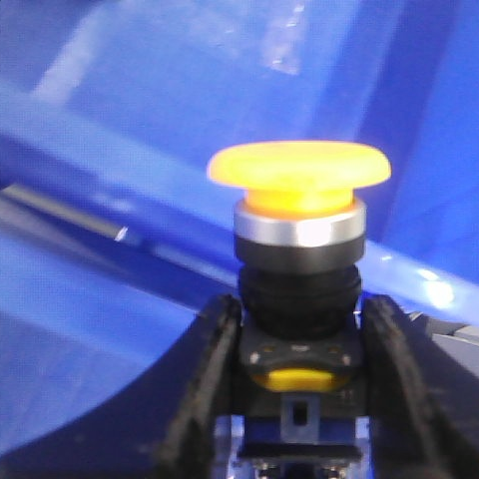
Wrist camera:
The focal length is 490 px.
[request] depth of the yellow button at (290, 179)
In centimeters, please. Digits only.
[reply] 10.7
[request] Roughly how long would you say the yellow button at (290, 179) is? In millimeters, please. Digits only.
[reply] 42
